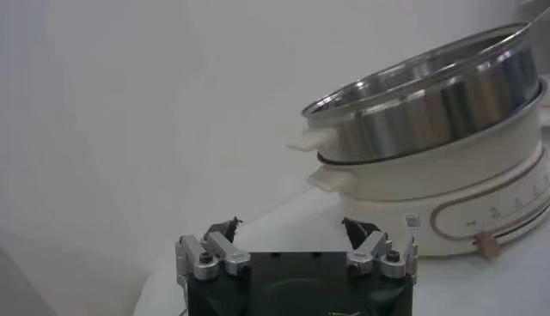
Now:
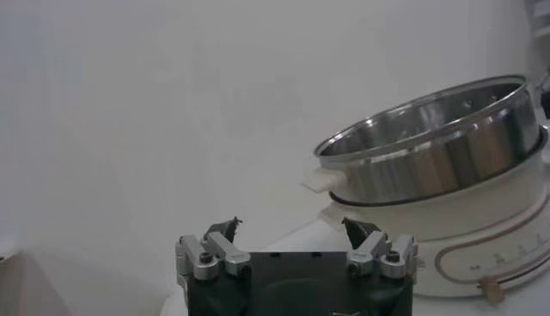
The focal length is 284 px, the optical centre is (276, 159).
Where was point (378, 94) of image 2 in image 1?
[369, 60]
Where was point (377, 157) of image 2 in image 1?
[368, 109]
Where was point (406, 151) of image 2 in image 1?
[399, 101]
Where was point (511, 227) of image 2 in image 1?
[508, 179]
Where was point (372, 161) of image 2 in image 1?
[363, 114]
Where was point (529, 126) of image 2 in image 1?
[528, 75]
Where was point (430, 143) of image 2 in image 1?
[423, 91]
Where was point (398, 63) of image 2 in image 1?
[389, 27]
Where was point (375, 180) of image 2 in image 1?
[366, 136]
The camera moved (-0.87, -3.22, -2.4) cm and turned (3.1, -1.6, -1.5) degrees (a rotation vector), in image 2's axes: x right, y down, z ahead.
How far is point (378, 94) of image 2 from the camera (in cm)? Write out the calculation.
In image 1: (369, 60)
Lens distortion: small
With the camera's turn undone = (369, 60) rotated by (-3.1, 1.6, 1.5) degrees = (379, 79)
Shift in y = 79 − 94 = -15 px
Pixels from centre = 79 − 159 = -80 px
Depth = (focal length × move down − pixels from centre × move ahead) / shift = (284 × (-3.22) − (-80) × (-2.4)) / (-15) = (-914.48 − 192) / (-15) = -1106.48 / (-15) = 73.8 cm
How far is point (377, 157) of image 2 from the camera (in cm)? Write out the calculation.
In image 1: (368, 109)
Lens distortion: small
With the camera's turn undone = (368, 109) rotated by (-3.1, 1.6, 1.5) degrees = (377, 127)
Shift in y = 127 − 157 = -30 px
Pixels from centre = 127 − 159 = -32 px
Depth = (focal length × move down − pixels from centre × move ahead) / shift = (284 × (-3.22) − (-32) × (-2.4)) / (-30) = (-914.48 − 76.8) / (-30) = -991.28 / (-30) = 33.0 cm
